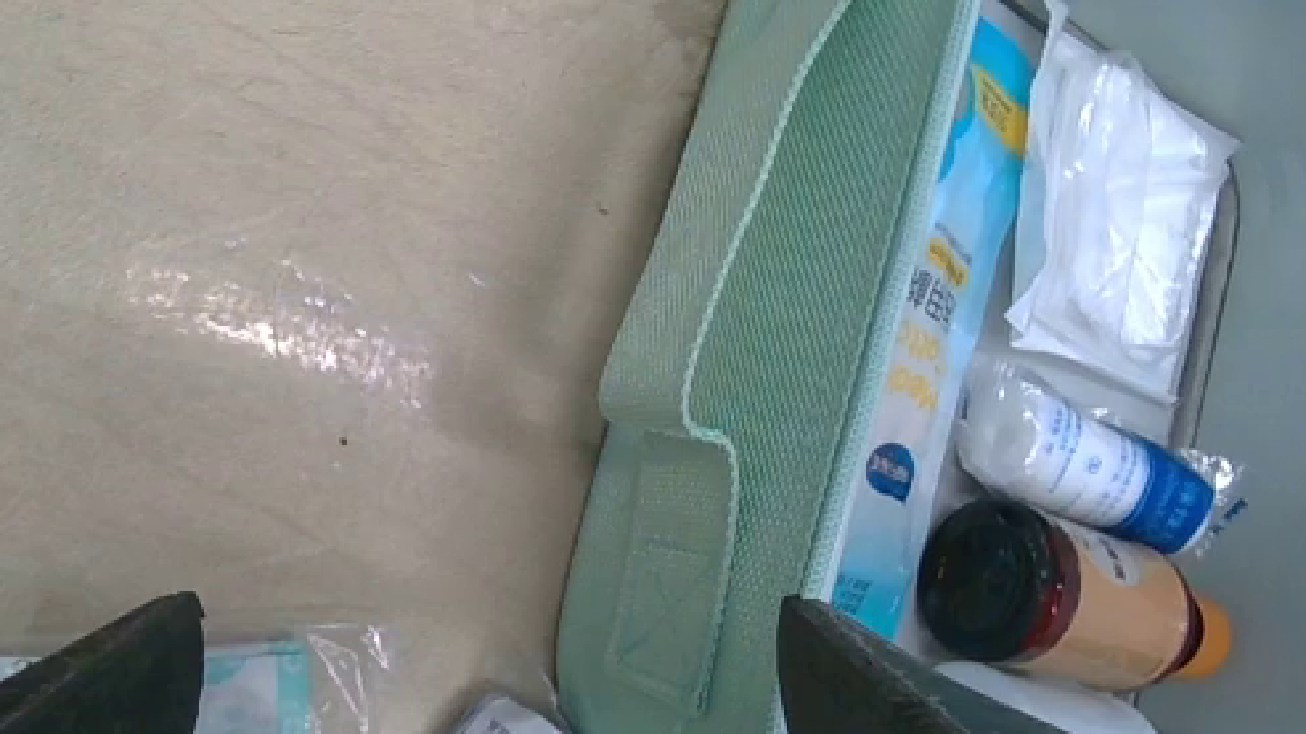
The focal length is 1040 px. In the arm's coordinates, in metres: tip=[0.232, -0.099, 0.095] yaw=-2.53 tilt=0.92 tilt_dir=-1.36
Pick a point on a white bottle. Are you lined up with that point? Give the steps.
White bottle: at (1031, 446)
Spot straight below the gripper: (324, 556)
Gap right in the image ≈ 0.183 m
Gap up in the image ≈ 0.024 m
Image right, in the arm's axes = (cos(yaw), sin(yaw)) = (cos(-2.53), sin(-2.53)) = (-0.819, -0.574)
Image up, in the arm's axes = (-sin(yaw), cos(yaw)) = (0.574, -0.819)
Move = gap right × image right + gap up × image up = 0.183 × (-0.819, -0.574) + 0.024 × (0.574, -0.819) = (-0.136, -0.125) m
New position = tip + move = (0.232, -0.099) + (-0.136, -0.125) = (0.096, -0.224) m
Distance to move = √((-0.136)² + (-0.125)²) = 0.185 m
Lined up (within 0.02 m)? 0.185 ≥ 0.02, so no
